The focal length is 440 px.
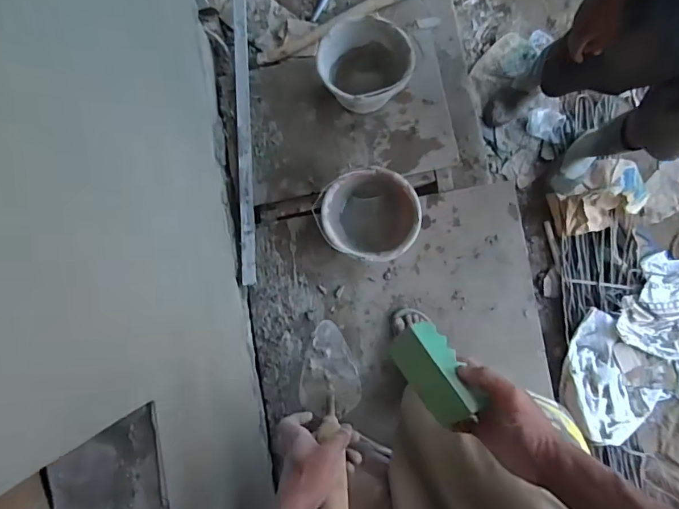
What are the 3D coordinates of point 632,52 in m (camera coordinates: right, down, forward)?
(0.590, -0.407, 0.871)

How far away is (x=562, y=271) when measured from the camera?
1455mm

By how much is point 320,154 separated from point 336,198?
0.193 meters

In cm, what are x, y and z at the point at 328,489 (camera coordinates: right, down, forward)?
(-1.2, 25.8, 49.7)

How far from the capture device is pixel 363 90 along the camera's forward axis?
1234 mm

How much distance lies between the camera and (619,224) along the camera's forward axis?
147.4 cm

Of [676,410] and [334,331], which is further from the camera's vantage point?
[676,410]

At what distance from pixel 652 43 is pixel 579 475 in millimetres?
825

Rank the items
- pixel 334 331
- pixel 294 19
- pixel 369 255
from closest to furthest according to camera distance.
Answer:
pixel 334 331 → pixel 369 255 → pixel 294 19

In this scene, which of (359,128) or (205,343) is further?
(359,128)

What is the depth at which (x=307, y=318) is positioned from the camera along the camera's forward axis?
1.262 meters

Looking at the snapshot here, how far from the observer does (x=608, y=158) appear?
1.458 m

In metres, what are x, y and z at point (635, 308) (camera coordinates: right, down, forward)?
(0.922, 0.165, 1.376)

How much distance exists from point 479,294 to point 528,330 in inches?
6.26

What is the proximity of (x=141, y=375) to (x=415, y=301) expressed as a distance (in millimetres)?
807

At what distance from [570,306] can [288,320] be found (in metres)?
0.904

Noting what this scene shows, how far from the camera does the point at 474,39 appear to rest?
1.508 m

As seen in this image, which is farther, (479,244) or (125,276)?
(479,244)

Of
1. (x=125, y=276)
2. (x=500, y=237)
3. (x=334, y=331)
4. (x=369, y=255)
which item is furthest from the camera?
(x=500, y=237)

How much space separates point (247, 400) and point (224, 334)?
16.0 cm

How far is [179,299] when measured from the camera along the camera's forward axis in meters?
0.742

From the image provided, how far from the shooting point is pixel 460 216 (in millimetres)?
1226

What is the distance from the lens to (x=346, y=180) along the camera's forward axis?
1110 millimetres
